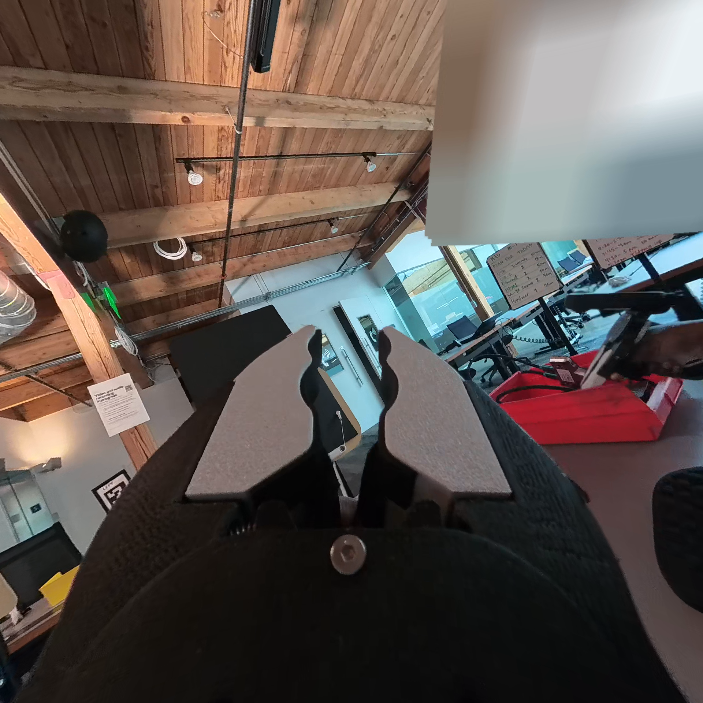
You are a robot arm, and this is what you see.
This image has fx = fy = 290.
Operator: Report the depth value at the spot at pixel <361, 152>.
(a) 176cm (b) 378cm
Robot: (b)
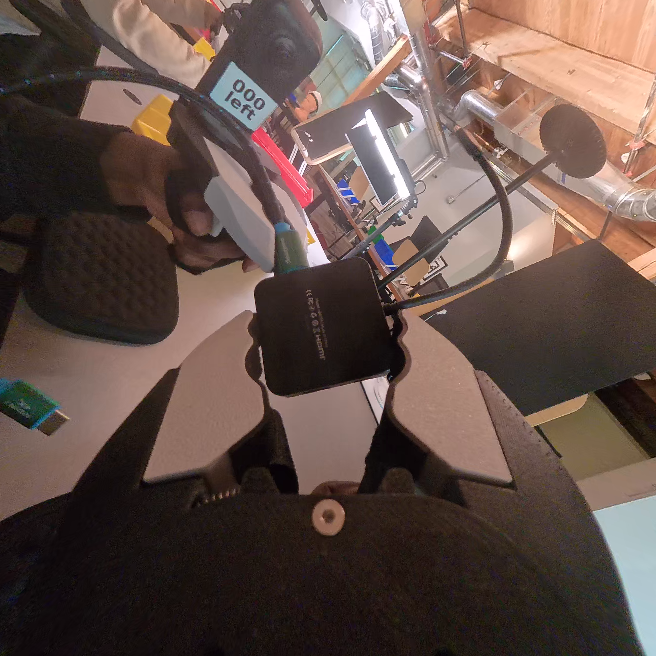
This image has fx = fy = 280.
Operator: Report the depth value at the spot at pixel <227, 388>.
(a) 14cm (b) 8cm
Robot: (b)
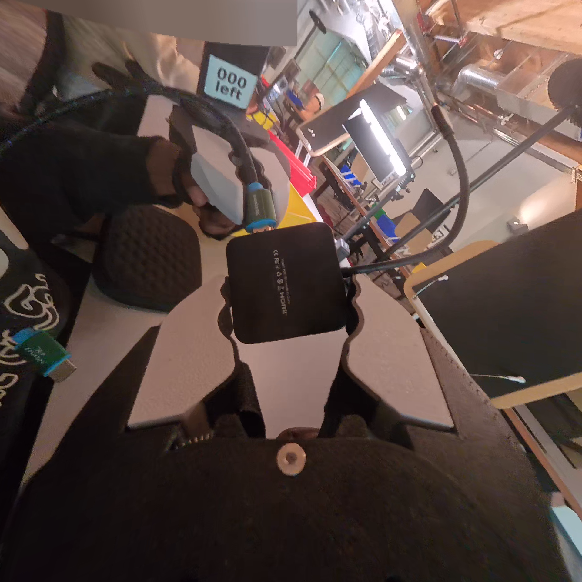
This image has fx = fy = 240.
Operator: Report the depth value at the spot at pixel <246, 222>.
(a) 9cm (b) 6cm (c) 15cm (d) 4cm
Robot: (c)
